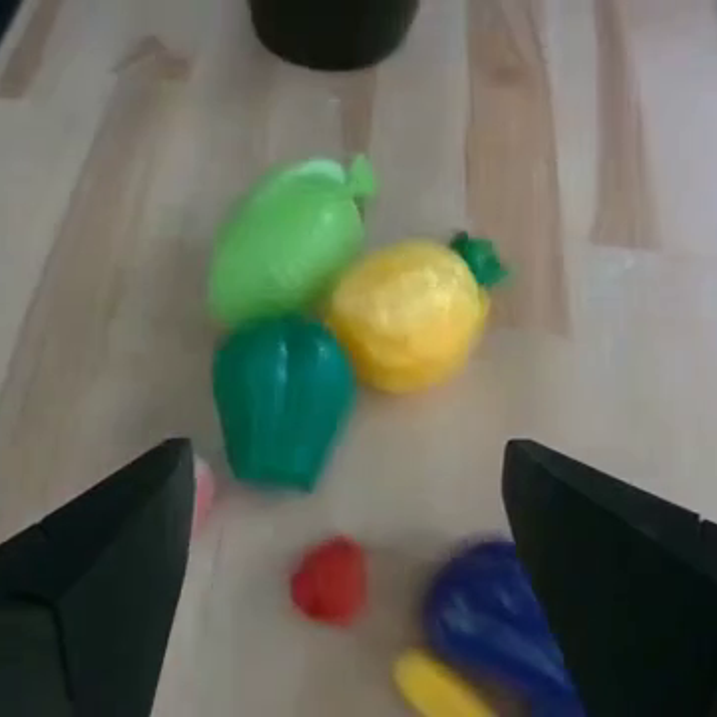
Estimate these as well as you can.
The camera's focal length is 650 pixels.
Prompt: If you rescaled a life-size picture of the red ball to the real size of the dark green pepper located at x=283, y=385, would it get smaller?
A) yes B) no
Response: B

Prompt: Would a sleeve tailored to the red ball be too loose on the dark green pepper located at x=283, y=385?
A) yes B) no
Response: B

